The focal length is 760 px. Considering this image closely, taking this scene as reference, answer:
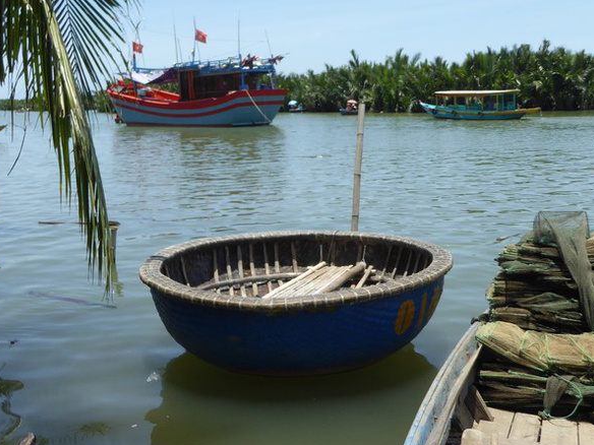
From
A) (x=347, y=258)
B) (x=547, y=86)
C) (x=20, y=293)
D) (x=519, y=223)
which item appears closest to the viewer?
(x=347, y=258)

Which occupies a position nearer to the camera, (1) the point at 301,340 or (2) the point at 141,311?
(1) the point at 301,340

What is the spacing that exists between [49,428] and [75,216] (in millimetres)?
9199

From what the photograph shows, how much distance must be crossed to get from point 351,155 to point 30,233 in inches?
634

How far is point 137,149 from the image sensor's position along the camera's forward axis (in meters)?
32.8

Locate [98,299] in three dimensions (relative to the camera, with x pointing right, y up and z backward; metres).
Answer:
(-2.24, -0.86, -8.57)

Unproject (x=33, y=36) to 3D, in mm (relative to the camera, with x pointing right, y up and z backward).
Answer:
(-1410, 998, -4035)

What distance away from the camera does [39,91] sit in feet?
13.5

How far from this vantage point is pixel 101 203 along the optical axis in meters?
4.30

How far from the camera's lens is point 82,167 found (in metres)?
4.13

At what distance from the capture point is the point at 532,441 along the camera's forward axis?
4.20 m

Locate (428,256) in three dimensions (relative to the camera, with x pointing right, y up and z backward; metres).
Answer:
(1.12, -0.29, -6.53)

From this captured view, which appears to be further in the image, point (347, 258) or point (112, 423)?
point (347, 258)

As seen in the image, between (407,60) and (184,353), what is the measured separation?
185 feet

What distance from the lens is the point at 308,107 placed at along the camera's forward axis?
68106 mm

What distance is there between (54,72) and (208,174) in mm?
18313

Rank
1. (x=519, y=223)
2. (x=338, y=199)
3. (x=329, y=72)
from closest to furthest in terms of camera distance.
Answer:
(x=519, y=223) < (x=338, y=199) < (x=329, y=72)

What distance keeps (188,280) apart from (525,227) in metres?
7.06

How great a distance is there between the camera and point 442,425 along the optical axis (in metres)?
3.94

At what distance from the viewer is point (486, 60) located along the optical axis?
53.8m

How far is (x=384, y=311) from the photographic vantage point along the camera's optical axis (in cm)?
553

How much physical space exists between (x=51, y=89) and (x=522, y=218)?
10346mm

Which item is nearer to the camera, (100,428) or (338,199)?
(100,428)
